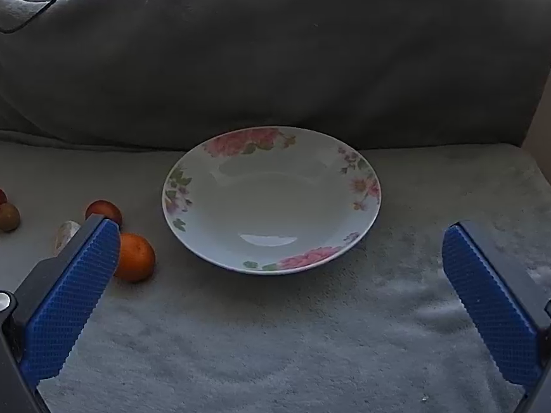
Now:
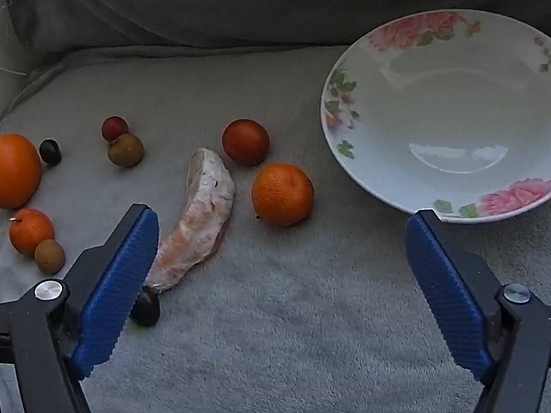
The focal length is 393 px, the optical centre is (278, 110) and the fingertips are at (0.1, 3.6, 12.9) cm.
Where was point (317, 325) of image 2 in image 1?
[159, 352]
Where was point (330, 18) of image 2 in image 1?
[176, 127]
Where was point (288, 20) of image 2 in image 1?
[142, 127]
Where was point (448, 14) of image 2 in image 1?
[269, 130]
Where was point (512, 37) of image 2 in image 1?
[320, 148]
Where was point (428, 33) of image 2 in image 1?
[251, 144]
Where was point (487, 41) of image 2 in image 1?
[299, 151]
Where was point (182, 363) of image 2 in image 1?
[54, 382]
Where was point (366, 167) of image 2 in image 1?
[195, 238]
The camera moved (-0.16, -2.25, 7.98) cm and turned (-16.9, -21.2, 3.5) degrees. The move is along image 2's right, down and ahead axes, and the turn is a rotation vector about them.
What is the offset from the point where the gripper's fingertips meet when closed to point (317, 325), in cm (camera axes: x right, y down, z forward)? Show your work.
Same point in image 1: (159, 352)
Lens distortion: too large to triangulate
Depth by eye ≈ 18.1 cm
Right of the camera ≈ 2.1 cm
Down from the camera ≈ 11.2 cm
From the fingertips = (right, down, depth) − fingertips = (2.1, 11.2, 18.1) − (0.1, 3.6, 12.9) = (2.0, 7.6, 5.2) cm
Would the fingertips close on that exact spot? no
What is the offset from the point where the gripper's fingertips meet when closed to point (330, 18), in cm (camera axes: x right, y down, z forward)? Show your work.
Same point in image 1: (176, 127)
Lens distortion: small
Without the rotation = (176, 127) rotated by (16.9, 21.2, -3.5) degrees = (322, 11)
Shift in x = 322 − 330 = -8 px, too small to triangulate
Depth by eye ≈ 32.4 cm
Right of the camera ≈ 4.5 cm
Down from the camera ≈ -7.7 cm
From the fingertips = (right, down, depth) − fingertips = (4.5, -7.7, 32.4) − (0.1, 3.6, 12.9) = (4.4, -11.3, 19.5) cm
Would the fingertips close on that exact spot? no
